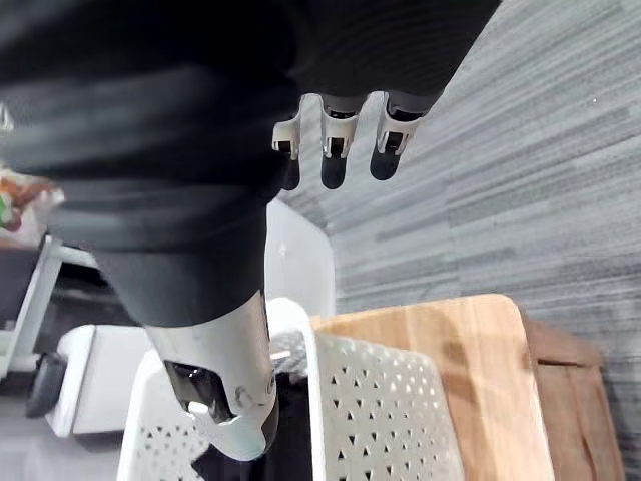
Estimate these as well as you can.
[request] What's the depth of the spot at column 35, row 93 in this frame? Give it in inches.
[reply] Approx. 1.5 in
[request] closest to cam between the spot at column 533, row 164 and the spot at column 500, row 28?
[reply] The spot at column 533, row 164
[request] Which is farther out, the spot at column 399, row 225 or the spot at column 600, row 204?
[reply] The spot at column 399, row 225
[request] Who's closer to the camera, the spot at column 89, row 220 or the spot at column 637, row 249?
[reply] The spot at column 89, row 220
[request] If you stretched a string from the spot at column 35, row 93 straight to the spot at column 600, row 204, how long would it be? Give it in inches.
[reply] Approx. 28.8 in
